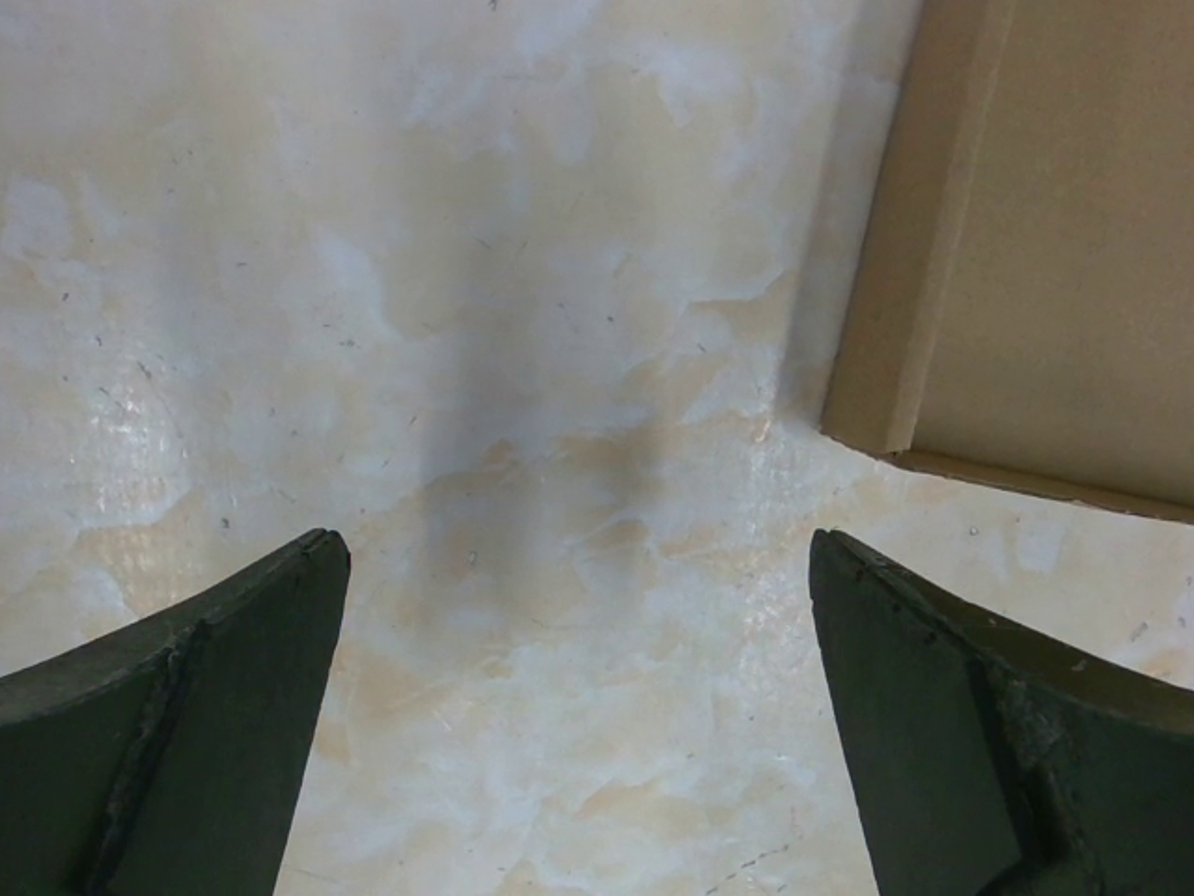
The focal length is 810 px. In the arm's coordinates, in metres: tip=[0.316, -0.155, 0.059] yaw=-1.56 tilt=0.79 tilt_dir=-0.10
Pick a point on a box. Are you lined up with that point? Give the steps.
Box: pixel (1097, 355)
Going straight down, the gripper lands at: (554, 511)
Offset right in the image ≈ 0.138 m
Offset up in the image ≈ 0.039 m
Image right, in the arm's axes = (cos(yaw), sin(yaw)) = (cos(-1.56), sin(-1.56)) = (0.011, -1.000)
Image up, in the arm's axes = (-sin(yaw), cos(yaw)) = (1.000, 0.011)
Move = offset right * image right + offset up * image up = 0.138 * (0.011, -1.000) + 0.039 * (1.000, 0.011) = (0.041, -0.138) m
New position = tip + move = (0.316, -0.155) + (0.041, -0.138) = (0.357, -0.293) m
Length of the move = sqrt(0.041^2 + (-0.138)^2) = 0.144 m
Lined up (within 0.02 m)? 0.144 >= 0.02, so no
